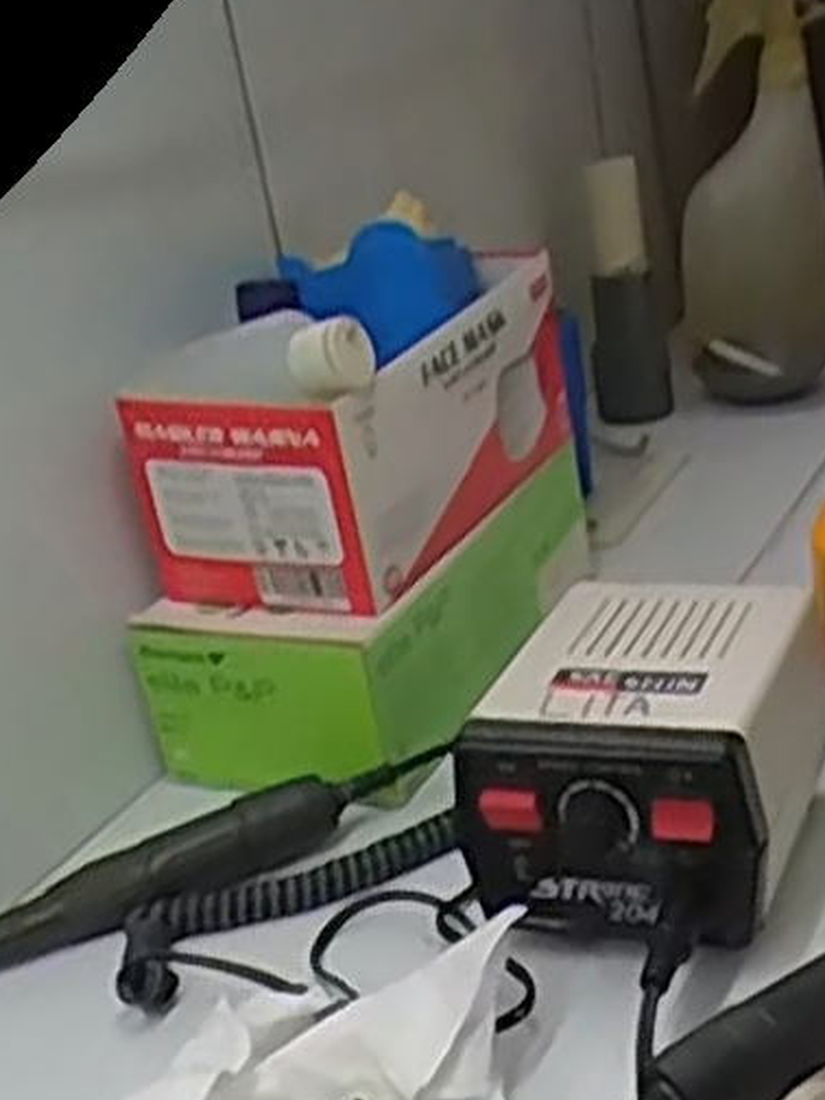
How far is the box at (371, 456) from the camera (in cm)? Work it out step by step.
Edge pixels: (143, 517), (568, 396)
True span ≈ 18.9 cm
Span in pixels = √((568 - 143)² + (517 - 396)²) = 442 px
Focal length ≈ 1630 px
Distance = focal length × true span / span in pixels = 1630 × 18.9 / 442 = 69.7 cm
